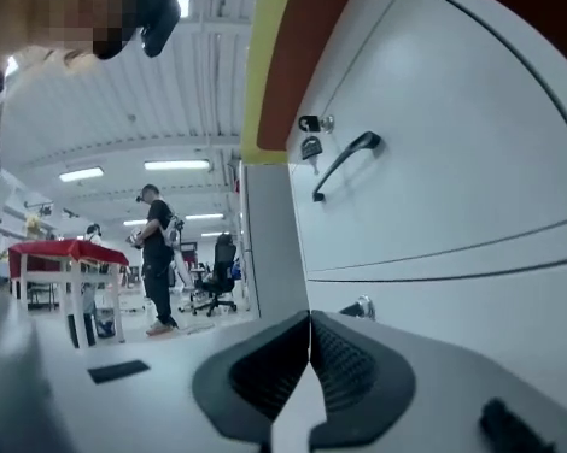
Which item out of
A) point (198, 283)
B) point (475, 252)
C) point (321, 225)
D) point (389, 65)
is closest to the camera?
point (475, 252)

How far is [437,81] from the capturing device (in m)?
0.059

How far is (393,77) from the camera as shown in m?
0.087

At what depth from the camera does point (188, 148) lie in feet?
9.797

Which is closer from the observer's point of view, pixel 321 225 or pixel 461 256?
pixel 461 256

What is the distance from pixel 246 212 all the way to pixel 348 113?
1.479m

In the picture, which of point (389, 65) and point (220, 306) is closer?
point (389, 65)

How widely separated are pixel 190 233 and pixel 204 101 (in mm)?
3716

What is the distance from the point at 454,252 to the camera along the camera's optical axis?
0.066 meters

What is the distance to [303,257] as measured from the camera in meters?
0.299

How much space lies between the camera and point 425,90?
0.068m

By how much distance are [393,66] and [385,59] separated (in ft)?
0.043

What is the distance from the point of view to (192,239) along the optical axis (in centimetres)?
504.1

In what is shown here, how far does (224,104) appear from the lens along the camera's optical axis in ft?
7.965

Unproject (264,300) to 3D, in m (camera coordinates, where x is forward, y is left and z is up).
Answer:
(1.414, 0.157, -0.591)

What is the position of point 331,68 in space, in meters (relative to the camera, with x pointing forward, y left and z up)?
(0.160, -0.047, 0.177)

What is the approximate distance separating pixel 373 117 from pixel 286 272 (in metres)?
1.480

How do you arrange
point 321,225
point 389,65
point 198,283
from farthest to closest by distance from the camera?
point 198,283 > point 321,225 > point 389,65

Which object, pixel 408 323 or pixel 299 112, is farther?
pixel 299 112

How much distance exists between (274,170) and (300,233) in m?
1.567

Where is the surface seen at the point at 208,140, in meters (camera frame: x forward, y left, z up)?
(2.970, 1.350, 1.492)

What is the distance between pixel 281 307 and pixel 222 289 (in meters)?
1.414

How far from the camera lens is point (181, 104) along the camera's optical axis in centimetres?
224.1
